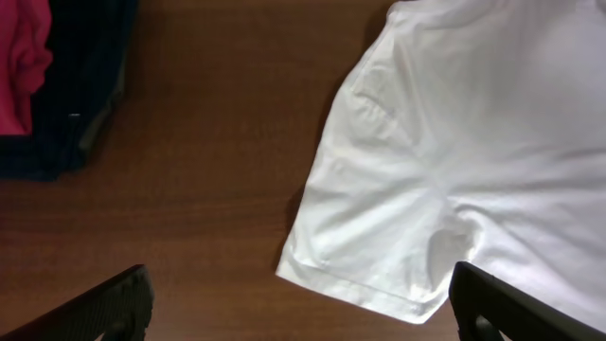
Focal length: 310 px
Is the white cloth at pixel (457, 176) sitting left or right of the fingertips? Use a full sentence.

The side of the gripper that the white cloth at pixel (457, 176) is on is the right.

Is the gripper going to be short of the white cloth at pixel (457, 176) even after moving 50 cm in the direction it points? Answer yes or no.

No.

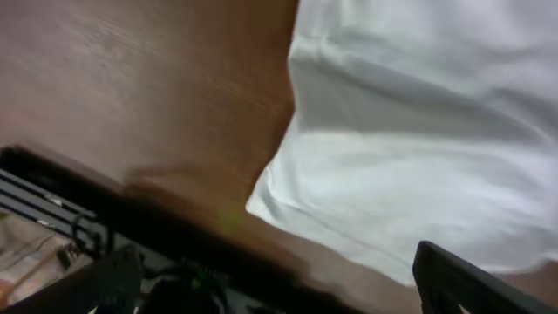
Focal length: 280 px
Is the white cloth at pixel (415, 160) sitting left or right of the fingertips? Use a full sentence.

The side of the gripper that the white cloth at pixel (415, 160) is on is the right.

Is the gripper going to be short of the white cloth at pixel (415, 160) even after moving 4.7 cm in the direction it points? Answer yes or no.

Yes.

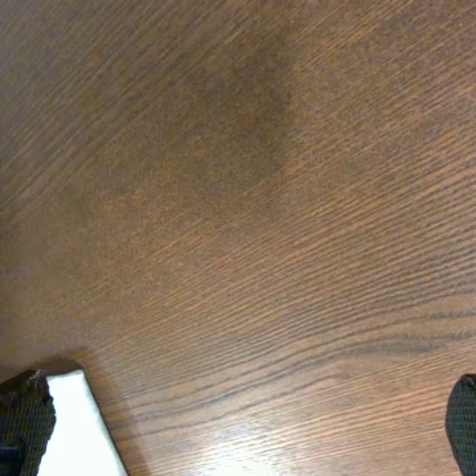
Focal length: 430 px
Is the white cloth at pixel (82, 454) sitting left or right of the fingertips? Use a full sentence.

The side of the gripper that the white cloth at pixel (82, 454) is on is the left.

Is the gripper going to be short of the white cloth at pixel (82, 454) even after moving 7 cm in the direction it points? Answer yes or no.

Yes.

